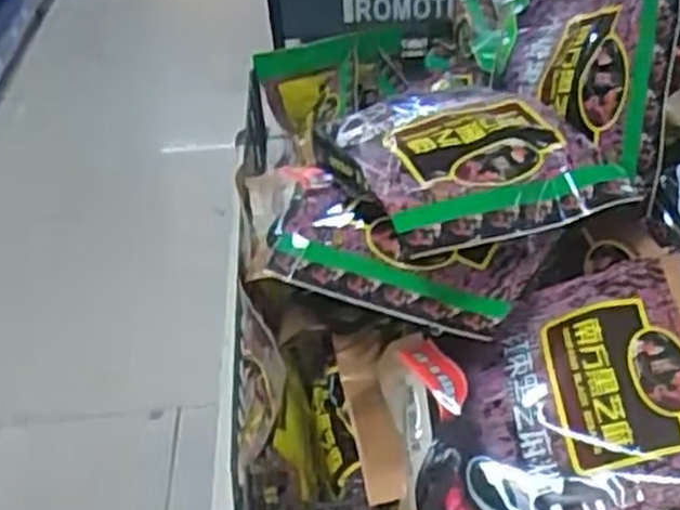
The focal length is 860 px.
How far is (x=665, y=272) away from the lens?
0.713 metres

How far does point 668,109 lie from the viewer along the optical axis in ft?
2.436

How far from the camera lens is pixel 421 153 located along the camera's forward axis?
0.760m

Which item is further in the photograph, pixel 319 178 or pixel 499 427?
pixel 319 178

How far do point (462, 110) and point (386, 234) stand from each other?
14.3 centimetres

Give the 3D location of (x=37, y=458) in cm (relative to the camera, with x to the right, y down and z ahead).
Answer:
(-69.9, 48.4, 217.5)

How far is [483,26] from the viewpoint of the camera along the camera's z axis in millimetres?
1244

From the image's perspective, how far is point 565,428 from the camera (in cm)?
65.0

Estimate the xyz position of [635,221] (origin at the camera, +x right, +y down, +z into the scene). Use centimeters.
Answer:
(27.2, -3.2, 76.4)

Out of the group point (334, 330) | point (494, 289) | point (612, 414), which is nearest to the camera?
point (612, 414)

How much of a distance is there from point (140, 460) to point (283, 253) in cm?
147.0

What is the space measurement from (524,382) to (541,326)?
60 millimetres

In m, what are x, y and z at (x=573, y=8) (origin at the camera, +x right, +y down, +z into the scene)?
(0.232, -0.246, 0.840)

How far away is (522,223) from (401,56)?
2.298 ft

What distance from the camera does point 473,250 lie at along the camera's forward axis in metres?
0.711

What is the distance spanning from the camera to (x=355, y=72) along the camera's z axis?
135.0cm

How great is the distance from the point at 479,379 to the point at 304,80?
0.817 m

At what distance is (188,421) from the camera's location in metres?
2.105

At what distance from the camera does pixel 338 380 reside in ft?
2.843

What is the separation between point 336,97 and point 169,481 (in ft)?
3.765

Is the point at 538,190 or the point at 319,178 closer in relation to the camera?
the point at 538,190

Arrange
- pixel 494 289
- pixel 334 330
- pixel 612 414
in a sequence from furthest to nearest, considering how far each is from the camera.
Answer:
pixel 334 330
pixel 494 289
pixel 612 414
